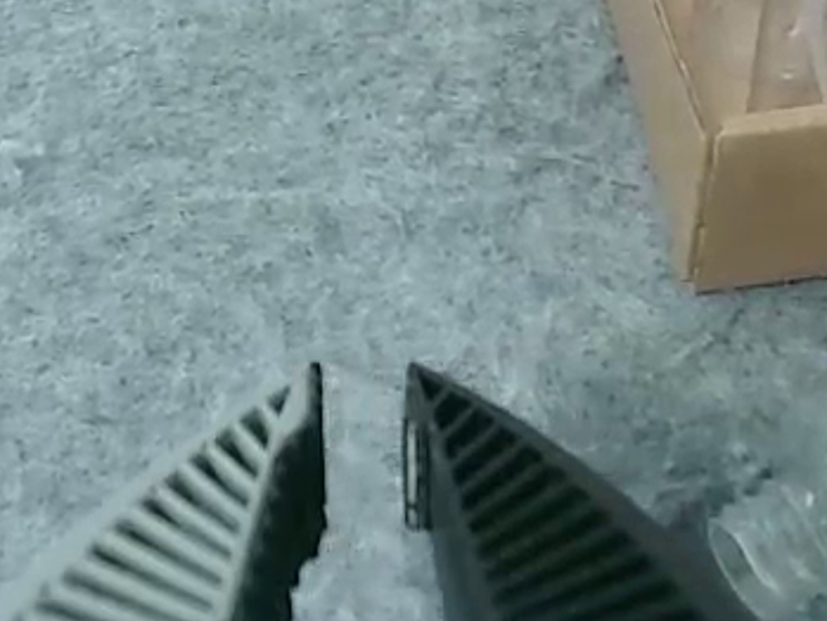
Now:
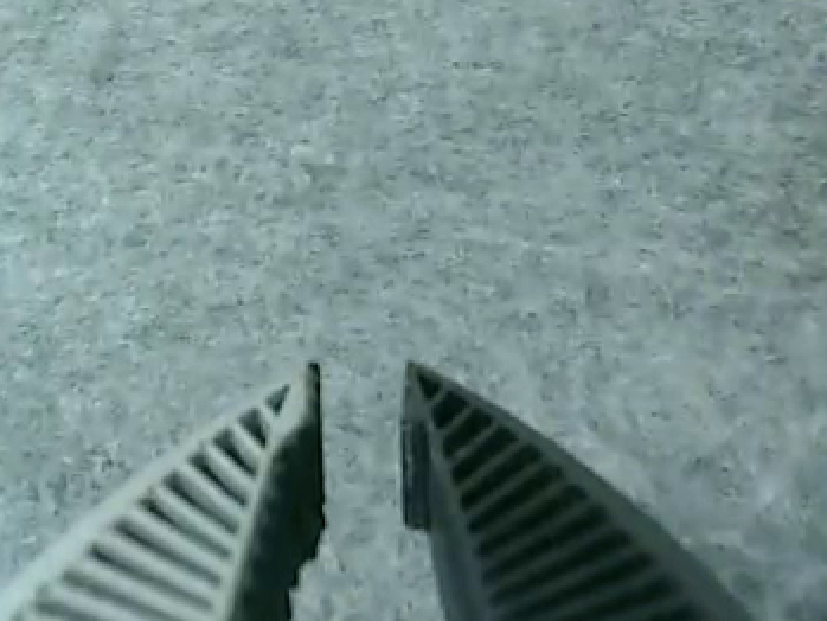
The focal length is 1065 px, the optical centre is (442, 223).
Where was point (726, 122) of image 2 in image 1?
[436, 33]
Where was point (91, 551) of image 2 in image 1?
on the gripper
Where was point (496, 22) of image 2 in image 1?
out of view
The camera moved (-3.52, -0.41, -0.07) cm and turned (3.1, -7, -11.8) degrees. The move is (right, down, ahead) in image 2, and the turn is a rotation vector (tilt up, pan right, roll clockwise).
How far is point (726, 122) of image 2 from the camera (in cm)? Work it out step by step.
Same point in image 1: (436, 33)
Lens distortion: small
With the camera's turn undone = (436, 33) rotated by (-3.1, 7, 11.8) degrees = (599, 106)
Shift in x = 599 − 726 = -127 px
Pixels from centre = 599 − 442 = 157 px
Depth = (focal length × move right − pixels from centre × move ahead) ÷ shift = (1065 × (-3.52) − 157 × (-0.07)) ÷ (-127) = (-3748.8 − (-10.99)) ÷ (-127) = -3737.81 ÷ (-127) = 29.4 cm
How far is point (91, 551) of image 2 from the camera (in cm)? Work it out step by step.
Same point in image 1: it moves with the camera, so can't triangulate
Estimated depth ≈ 9.7 cm
